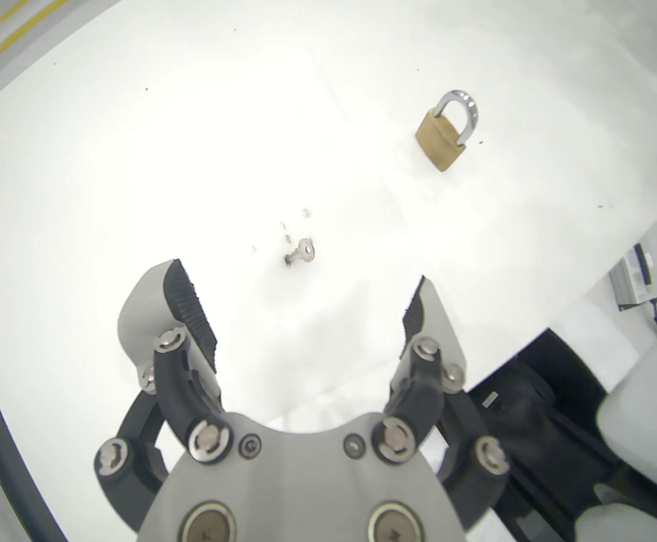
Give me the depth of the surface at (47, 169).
about 9.5 inches
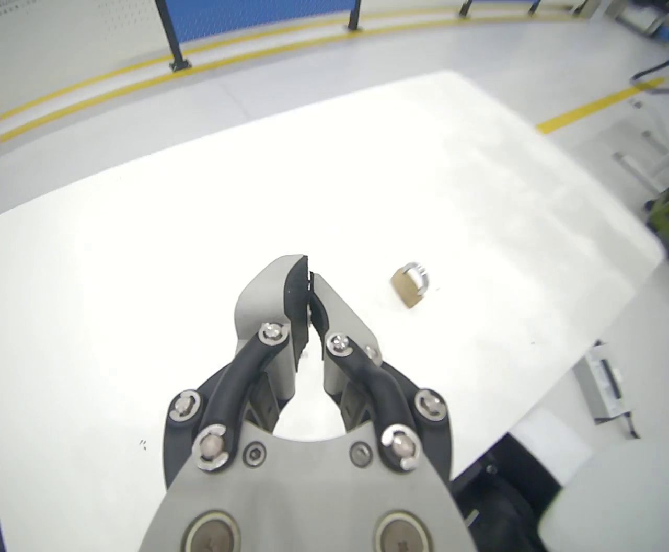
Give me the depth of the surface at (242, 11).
about 59.0 inches
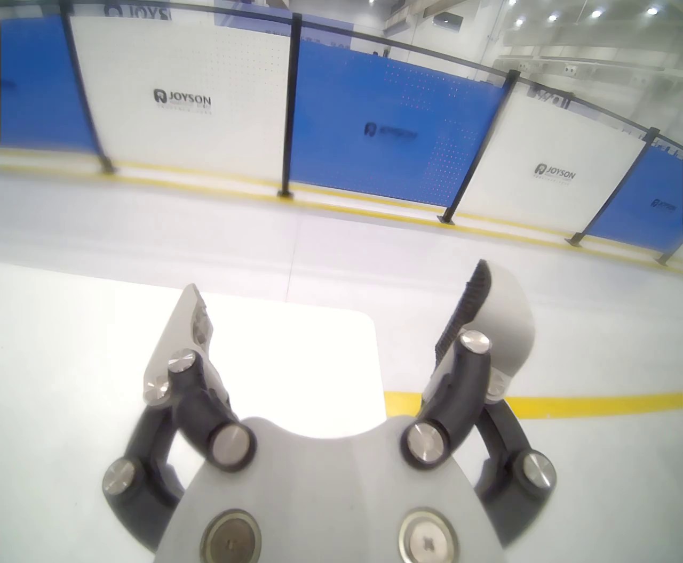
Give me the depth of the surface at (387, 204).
about 86.2 inches
